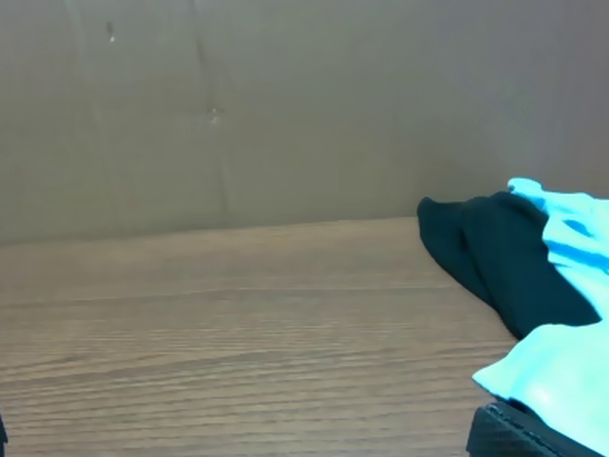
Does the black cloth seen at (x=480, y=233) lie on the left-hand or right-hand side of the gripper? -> right
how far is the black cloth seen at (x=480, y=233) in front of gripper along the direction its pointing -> about 367 millimetres
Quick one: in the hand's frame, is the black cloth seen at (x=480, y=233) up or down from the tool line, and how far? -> 115 millimetres down
